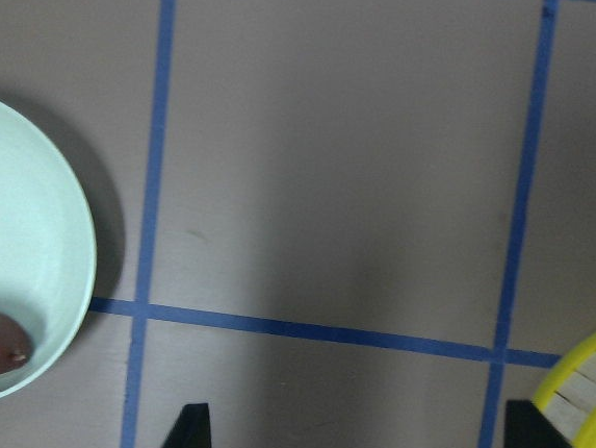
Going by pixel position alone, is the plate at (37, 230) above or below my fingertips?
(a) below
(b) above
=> (b)
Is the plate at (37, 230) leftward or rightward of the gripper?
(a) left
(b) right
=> (a)
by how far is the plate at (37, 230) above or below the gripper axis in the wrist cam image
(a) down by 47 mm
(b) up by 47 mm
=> (b)
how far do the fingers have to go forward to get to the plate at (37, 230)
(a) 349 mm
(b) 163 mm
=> (b)
